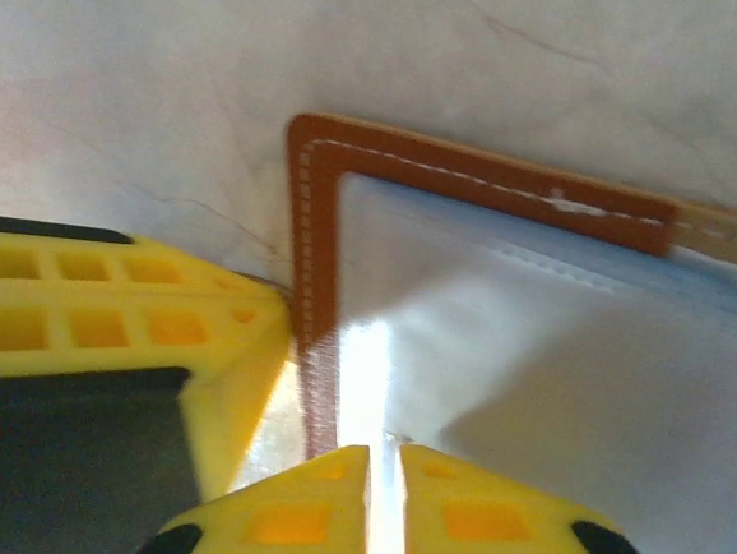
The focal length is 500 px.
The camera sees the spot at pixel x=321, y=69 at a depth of 7.9 cm.
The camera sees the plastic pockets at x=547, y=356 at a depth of 7.2 cm.
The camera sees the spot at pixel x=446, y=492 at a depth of 7.1 cm.
